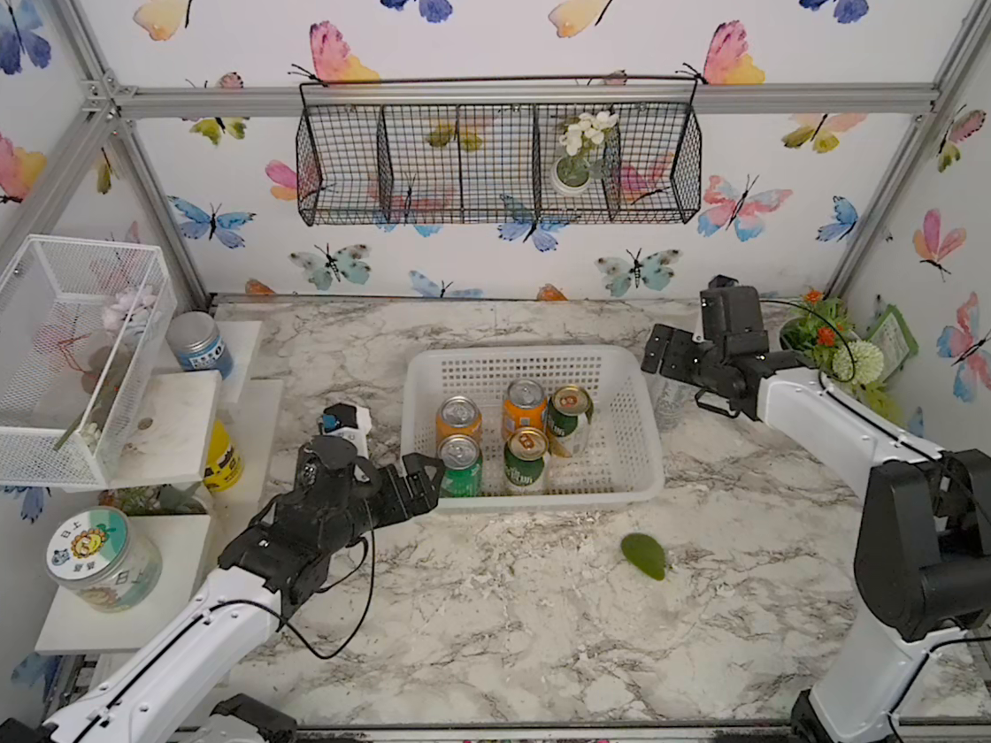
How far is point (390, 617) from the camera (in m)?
0.87
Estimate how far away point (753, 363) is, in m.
0.70
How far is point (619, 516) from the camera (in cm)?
96.1
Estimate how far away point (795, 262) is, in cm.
120.7
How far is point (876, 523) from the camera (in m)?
0.51
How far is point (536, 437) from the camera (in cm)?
90.5
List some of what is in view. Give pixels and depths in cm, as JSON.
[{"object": "green gold beer can", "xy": [526, 448], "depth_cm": 89.3}, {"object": "green soda can", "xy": [460, 470], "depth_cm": 88.0}, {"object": "green leaf", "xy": [642, 551], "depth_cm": 91.9}, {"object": "green picture frame", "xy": [897, 343], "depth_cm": 109.1}]
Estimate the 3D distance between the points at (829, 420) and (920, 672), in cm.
21.7
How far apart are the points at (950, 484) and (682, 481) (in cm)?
48.3
